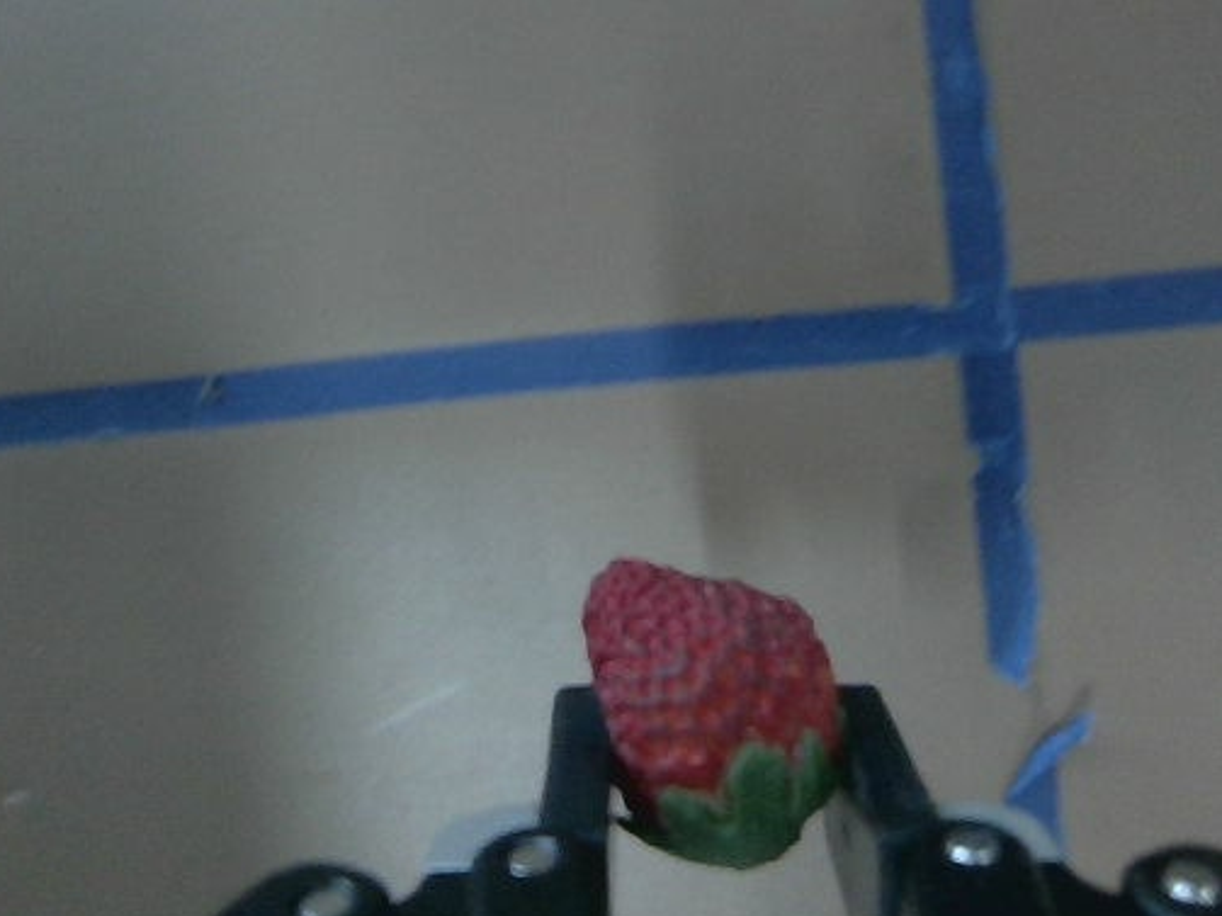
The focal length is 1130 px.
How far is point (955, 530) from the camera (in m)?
0.19
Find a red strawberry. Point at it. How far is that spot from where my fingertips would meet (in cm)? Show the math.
Where the fingertips would meet: at (718, 757), depth ≈ 16.0 cm
Red strawberry: at (708, 708), depth ≈ 13.6 cm
Ahead = object depth - fingertip depth = 13.6 - 16.0 = -2.4 cm
Right of the fingertips ≈ -0.3 cm
Down from the fingertips ≈ -1.5 cm
Distance = √(ahead² + right² + down²) = √((-2.4)² + (-0.3)² + (-1.5)²) = 2.8 cm
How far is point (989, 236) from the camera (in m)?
0.19
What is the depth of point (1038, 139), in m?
0.19
